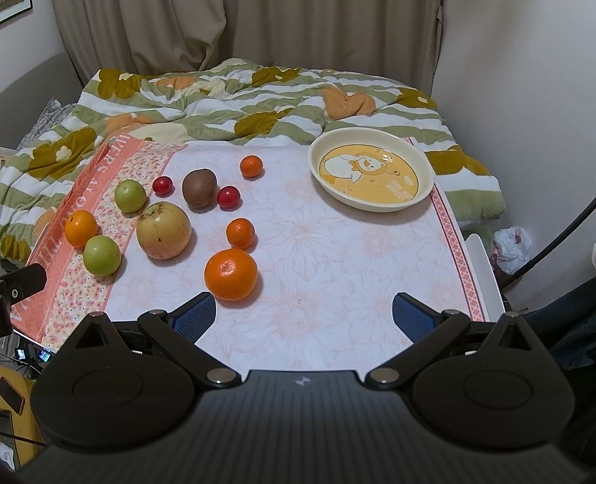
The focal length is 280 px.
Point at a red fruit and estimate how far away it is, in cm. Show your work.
Position in the image: (228, 197)
Opposite edges: (216, 197), (240, 197)
Span in pixels = 240 - 216 = 24 px
Real span ~ 3.4 cm
Distance from the camera = focal length * real span / span in pixels = 280 * 3.4 / 24 = 39.7 cm
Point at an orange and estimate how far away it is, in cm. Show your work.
Position in the image: (230, 273)
Opposite edges: (230, 248), (230, 301)
Span in pixels = 301 - 248 = 53 px
Real span ~ 5.6 cm
Distance from the camera = focal length * real span / span in pixels = 280 * 5.6 / 53 = 29.6 cm
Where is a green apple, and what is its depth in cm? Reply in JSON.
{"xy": [102, 257], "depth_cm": 28.4}
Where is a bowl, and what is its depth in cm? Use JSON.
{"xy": [369, 168], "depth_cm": 44.5}
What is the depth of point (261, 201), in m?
0.399
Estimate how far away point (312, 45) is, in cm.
126.9
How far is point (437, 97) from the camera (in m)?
1.211
